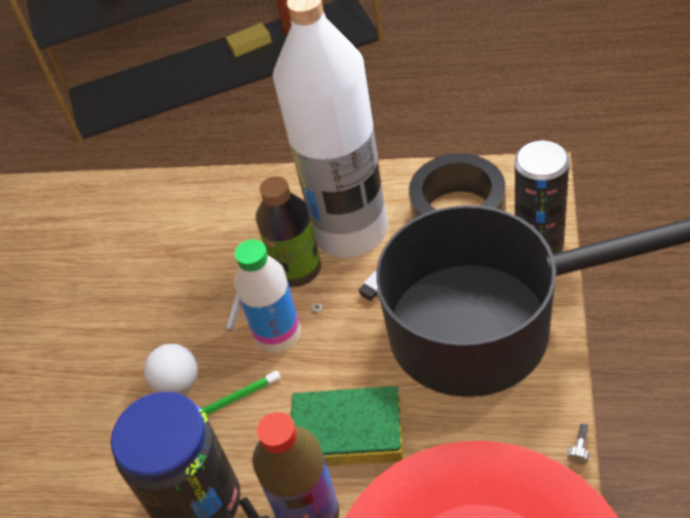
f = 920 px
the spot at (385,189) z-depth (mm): 1100
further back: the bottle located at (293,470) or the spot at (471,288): spot at (471,288)
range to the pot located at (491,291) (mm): 979
